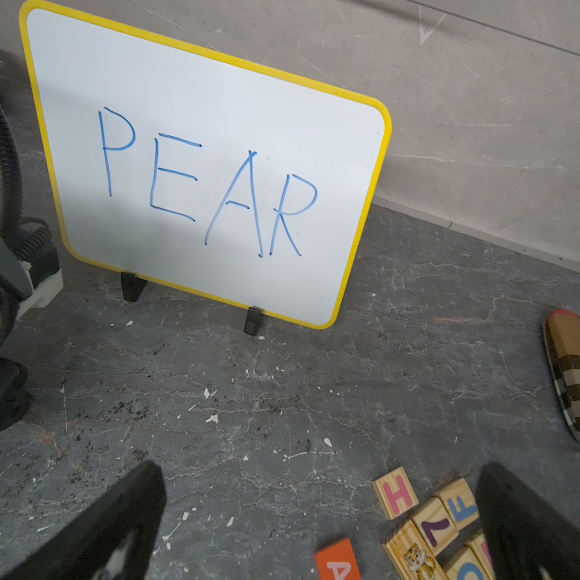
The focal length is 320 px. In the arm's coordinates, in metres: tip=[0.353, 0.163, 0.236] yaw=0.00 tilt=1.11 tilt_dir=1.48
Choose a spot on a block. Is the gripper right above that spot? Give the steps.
Block: at (338, 562)
Going straight down, the gripper lands at: (281, 522)
Error right in the picture ≈ 0.046 m
Error up in the picture ≈ -0.025 m
Picture right, in the arm's axes = (cos(yaw), sin(yaw)) = (cos(0.00), sin(0.00)) = (1.000, 0.000)
Picture up, in the arm's axes = (-sin(yaw), cos(yaw)) = (0.000, 1.000)
Move = error right * picture right + error up * picture up = 0.046 * (1.000, 0.000) + (-0.025) * (0.000, 1.000) = (0.046, -0.025) m
New position = tip + move = (0.353, 0.163) + (0.046, -0.025) = (0.399, 0.138) m
Length of the move = sqrt(0.046^2 + (-0.025)^2) = 0.052 m
Lined up (within 0.02 m)? 0.052 >= 0.02, so no
